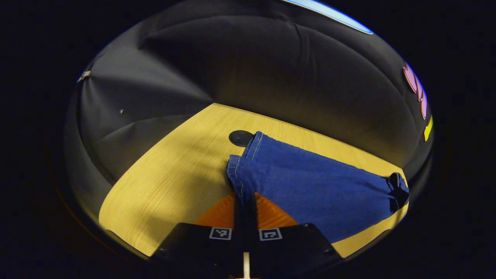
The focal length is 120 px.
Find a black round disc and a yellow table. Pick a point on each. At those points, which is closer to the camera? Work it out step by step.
Black round disc: at (240, 137), depth ≈ 24.3 cm
Yellow table: at (170, 170), depth ≈ 15.3 cm
Depths: 15.3 < 24.3
Answer: yellow table
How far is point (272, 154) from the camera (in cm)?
22.0
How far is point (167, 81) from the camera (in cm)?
24.2
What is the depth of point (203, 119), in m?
0.274
